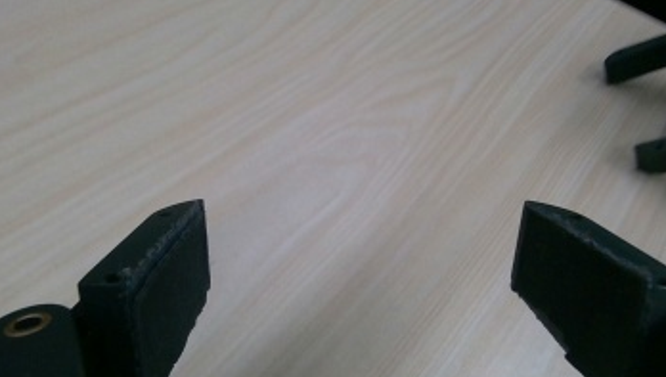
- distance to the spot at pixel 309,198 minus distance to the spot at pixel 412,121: -4.3 cm
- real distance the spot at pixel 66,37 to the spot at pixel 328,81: 16.4 cm
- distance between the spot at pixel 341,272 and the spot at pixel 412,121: 11.1 cm
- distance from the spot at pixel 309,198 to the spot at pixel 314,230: 1.9 cm
